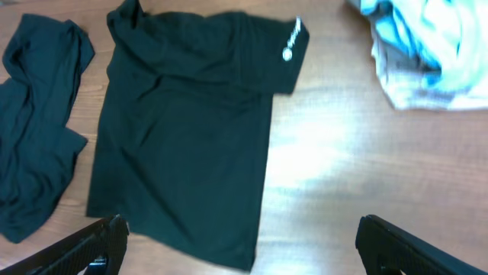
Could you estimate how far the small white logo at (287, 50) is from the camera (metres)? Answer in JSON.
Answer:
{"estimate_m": 0.478}
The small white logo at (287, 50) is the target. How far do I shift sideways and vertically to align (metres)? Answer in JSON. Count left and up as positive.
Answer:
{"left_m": -0.084, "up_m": 0.023}
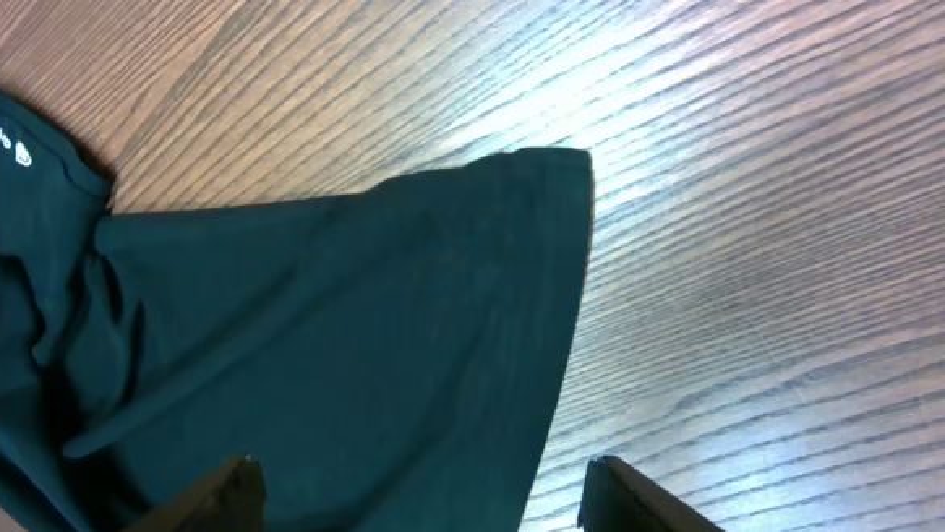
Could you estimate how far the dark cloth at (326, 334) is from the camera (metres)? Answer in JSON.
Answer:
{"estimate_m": 0.311}
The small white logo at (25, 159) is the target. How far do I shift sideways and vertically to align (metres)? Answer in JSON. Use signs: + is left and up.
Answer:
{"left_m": 0.283, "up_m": 0.002}
